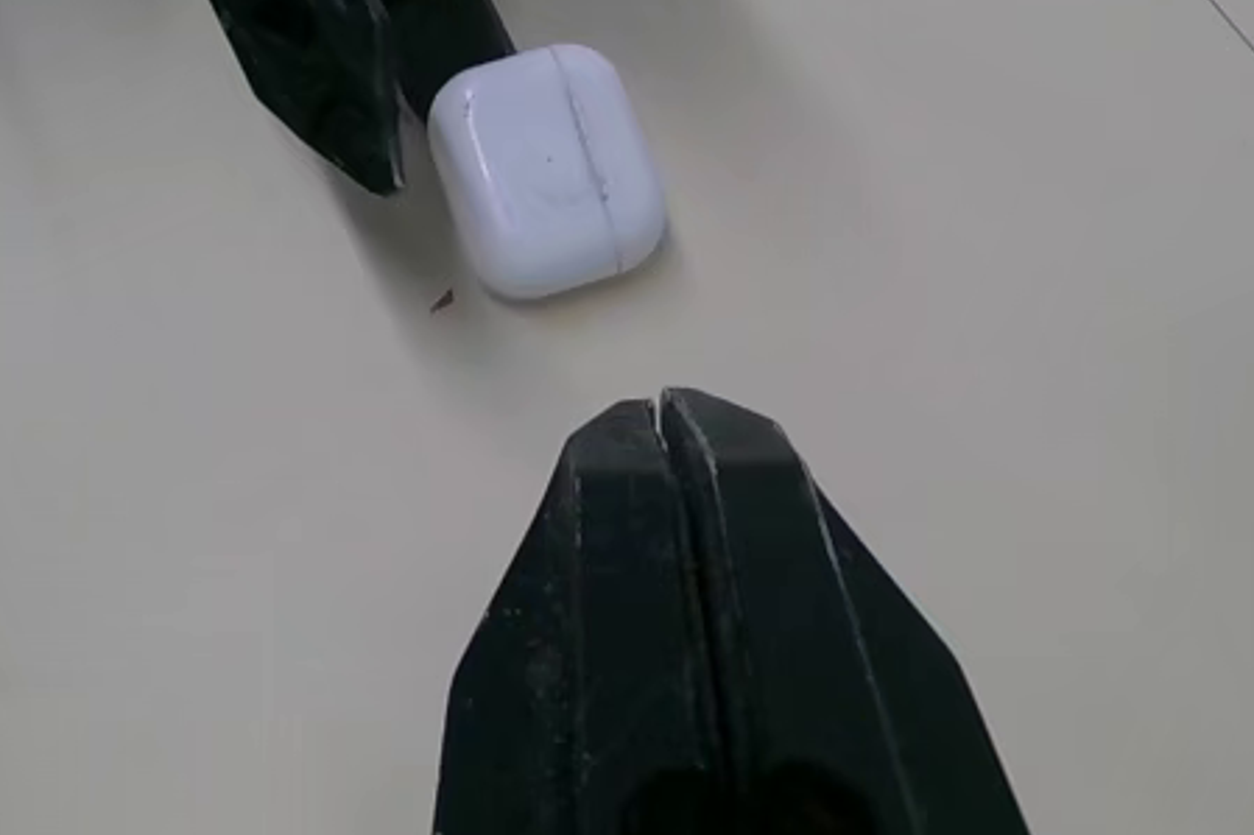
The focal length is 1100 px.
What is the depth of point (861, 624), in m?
0.067
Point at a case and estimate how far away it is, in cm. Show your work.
Pixel: (546, 166)
Edge pixels: (510, 58), (585, 286)
Size in the image = sqrt((585 - 510)^2 + (286 - 58)^2) = 240 px
Physical size ≈ 5.3 cm
Depth = focal length * physical size / size in the image = 1100 * 5.3 / 240 = 24.3 cm
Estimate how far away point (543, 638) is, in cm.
6.7
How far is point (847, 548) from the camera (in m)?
0.072
